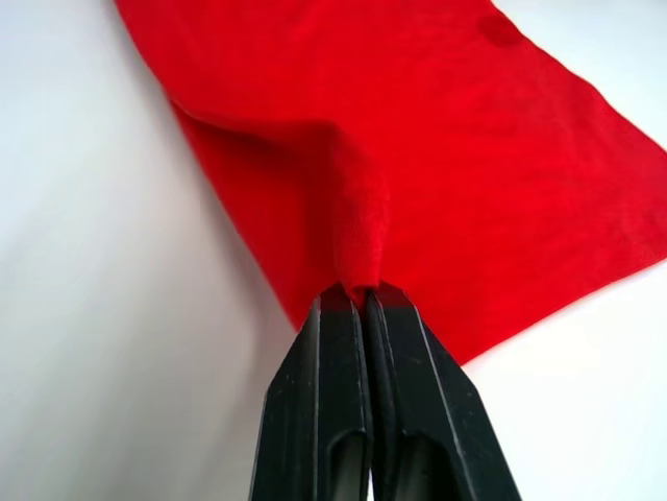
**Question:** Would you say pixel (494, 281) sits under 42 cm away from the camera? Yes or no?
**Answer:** yes

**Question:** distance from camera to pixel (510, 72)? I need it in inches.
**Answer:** 10.6 in

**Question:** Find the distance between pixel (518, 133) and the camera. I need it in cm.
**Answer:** 23.2 cm

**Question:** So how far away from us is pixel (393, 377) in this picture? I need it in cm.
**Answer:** 6.2 cm

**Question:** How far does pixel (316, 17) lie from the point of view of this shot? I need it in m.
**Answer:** 0.252 m

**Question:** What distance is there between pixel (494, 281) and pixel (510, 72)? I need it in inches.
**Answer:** 6.8 in

